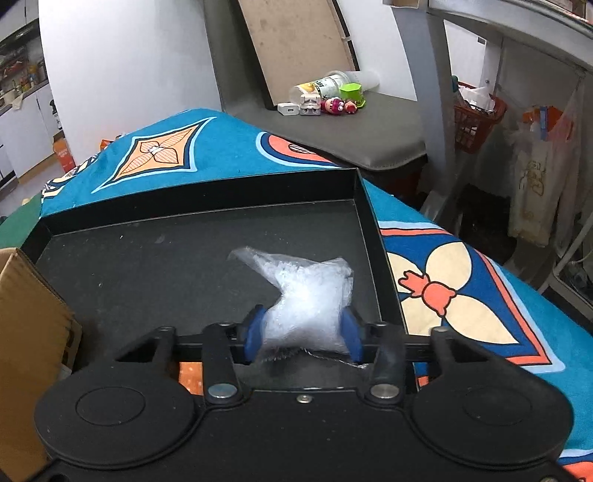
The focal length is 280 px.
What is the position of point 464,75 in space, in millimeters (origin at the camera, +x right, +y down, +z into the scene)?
(364, -384, 466)

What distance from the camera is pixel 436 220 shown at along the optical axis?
512 millimetres

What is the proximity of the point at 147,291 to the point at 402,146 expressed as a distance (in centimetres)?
39.4

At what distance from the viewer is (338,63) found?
2.132 feet

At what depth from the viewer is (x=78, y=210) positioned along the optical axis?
9.20 inches

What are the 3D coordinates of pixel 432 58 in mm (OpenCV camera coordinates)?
(128, -186, 208)

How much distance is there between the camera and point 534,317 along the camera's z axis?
0.502 feet

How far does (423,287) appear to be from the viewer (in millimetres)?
182

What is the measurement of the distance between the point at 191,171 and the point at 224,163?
4.4 centimetres

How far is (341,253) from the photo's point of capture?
0.204m

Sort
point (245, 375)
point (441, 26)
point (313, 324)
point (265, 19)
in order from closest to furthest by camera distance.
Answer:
point (313, 324), point (245, 375), point (441, 26), point (265, 19)

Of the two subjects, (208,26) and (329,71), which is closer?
(208,26)

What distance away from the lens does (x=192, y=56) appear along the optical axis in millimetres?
1105

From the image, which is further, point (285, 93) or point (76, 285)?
point (285, 93)

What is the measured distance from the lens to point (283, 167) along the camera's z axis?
0.970 ft

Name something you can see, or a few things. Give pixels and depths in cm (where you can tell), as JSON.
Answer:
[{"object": "blue patterned cloth", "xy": [463, 278], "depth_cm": 18.4}, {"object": "clear plastic bag", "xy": [308, 289]}, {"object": "burger plush", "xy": [191, 375]}, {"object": "black tray", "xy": [167, 241], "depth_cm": 22.5}]

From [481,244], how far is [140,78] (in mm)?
1493

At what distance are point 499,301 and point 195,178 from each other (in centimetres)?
33.1
